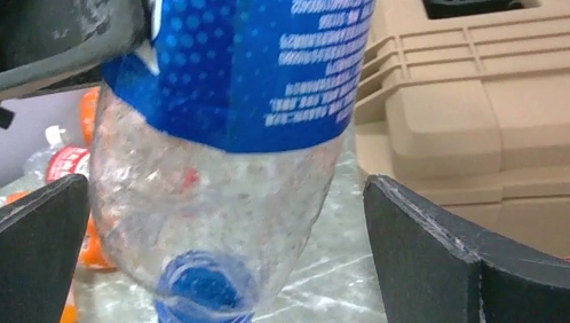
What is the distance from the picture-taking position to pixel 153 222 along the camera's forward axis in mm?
105

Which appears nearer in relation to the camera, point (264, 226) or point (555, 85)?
point (264, 226)

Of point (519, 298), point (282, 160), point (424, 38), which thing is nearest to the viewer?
point (519, 298)

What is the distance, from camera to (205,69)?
3.24 inches

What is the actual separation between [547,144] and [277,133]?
0.250m

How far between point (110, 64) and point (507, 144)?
0.832ft

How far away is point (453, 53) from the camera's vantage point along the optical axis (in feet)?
1.127

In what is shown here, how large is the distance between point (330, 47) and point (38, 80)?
66 mm

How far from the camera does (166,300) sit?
119 millimetres

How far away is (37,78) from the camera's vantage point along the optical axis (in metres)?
0.104

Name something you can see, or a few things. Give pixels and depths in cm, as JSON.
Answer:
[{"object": "blue cap", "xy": [205, 313], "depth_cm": 12.1}]

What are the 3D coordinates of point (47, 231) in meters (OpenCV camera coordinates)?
(-0.057, 0.017, 0.116)

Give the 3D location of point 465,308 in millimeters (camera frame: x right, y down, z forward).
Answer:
(30, 24, 87)

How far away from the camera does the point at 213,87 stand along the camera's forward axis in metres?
0.084

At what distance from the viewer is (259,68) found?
0.269ft

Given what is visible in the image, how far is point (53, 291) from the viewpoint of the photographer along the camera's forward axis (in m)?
0.120

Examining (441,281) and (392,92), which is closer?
(441,281)

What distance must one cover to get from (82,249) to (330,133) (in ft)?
1.551
